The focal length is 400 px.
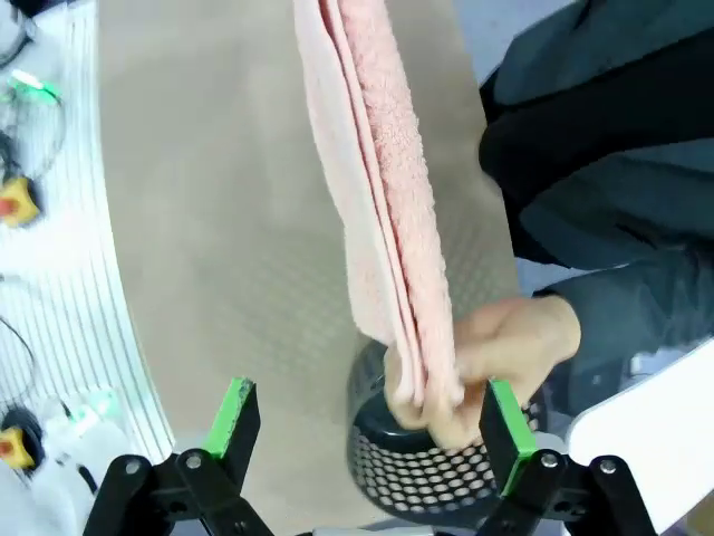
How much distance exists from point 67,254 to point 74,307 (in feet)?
0.350

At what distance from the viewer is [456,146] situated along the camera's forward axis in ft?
1.937

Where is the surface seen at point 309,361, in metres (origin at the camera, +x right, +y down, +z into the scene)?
(-0.072, 0.125, 0.581)

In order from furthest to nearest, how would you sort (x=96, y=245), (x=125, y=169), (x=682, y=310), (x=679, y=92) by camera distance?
(x=96, y=245), (x=125, y=169), (x=682, y=310), (x=679, y=92)

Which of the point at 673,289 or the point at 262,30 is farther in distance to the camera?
the point at 262,30

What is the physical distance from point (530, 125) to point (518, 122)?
2.9 centimetres

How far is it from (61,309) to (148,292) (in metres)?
0.310

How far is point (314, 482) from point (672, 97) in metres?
0.692

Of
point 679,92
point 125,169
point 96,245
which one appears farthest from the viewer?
point 96,245

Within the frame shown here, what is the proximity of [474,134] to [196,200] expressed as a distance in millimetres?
433

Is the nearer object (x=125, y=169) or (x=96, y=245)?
(x=125, y=169)

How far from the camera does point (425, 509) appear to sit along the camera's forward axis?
16.63 inches

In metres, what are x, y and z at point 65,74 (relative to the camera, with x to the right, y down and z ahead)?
(-0.615, -0.422, 0.609)

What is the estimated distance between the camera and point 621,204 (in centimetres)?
37.5

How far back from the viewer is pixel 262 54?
0.535 metres

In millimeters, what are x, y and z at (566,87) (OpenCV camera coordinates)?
(238, -215, 386)

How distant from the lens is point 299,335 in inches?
22.70

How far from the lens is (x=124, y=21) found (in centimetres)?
49.1

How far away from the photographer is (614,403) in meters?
0.687

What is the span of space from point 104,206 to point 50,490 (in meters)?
0.521

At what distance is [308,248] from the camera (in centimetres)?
57.0

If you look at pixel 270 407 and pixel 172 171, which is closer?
pixel 172 171

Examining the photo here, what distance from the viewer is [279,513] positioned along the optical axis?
0.588m
